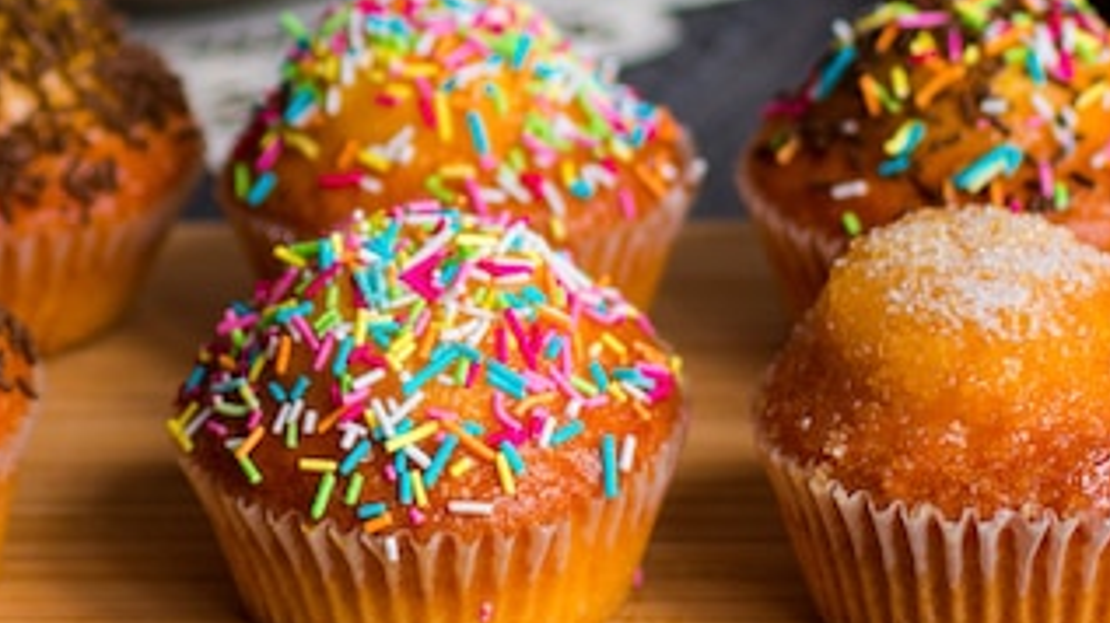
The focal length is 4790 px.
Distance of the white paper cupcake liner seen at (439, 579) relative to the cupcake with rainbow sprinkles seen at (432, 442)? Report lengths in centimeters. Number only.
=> 1.9
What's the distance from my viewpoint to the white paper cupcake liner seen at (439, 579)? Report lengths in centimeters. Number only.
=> 66.4
